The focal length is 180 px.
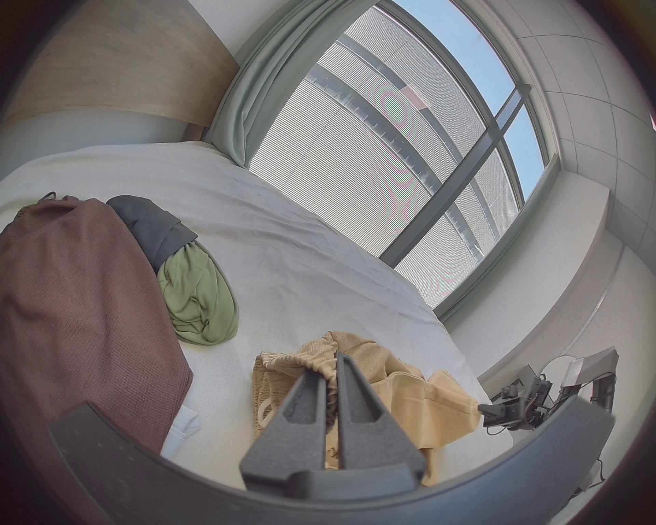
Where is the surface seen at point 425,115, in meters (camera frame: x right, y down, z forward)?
(0.710, -1.077, 0.953)

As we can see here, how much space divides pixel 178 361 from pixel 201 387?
37 millimetres

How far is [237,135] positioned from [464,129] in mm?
1700

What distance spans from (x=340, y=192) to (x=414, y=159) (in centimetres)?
63.2

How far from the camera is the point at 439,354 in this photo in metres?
0.62

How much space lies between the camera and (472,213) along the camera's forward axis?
132.6 cm

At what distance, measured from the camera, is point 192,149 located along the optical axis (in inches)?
21.65

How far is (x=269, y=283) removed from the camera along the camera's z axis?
33.2 cm

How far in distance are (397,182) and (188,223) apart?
1.34 meters

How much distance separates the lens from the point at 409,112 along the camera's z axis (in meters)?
0.94

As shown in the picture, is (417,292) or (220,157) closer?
(220,157)

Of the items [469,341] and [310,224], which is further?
[469,341]

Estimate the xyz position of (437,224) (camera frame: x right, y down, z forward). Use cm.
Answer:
(92.2, -32.5, 132.9)

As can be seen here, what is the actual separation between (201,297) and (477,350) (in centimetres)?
221.5

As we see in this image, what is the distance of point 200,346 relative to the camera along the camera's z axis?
0.17 metres

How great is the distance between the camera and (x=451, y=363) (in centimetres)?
63.2

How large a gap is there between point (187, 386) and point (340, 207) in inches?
49.88

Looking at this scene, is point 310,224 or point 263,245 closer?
point 263,245

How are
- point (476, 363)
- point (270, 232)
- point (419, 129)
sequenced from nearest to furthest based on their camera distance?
point (270, 232) → point (419, 129) → point (476, 363)

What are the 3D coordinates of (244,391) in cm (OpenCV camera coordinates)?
(-9.5, 14.6, 16.1)

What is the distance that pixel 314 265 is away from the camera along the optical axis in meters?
0.53

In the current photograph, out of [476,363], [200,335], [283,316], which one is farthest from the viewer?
[476,363]

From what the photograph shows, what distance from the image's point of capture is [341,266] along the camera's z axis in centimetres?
67.2
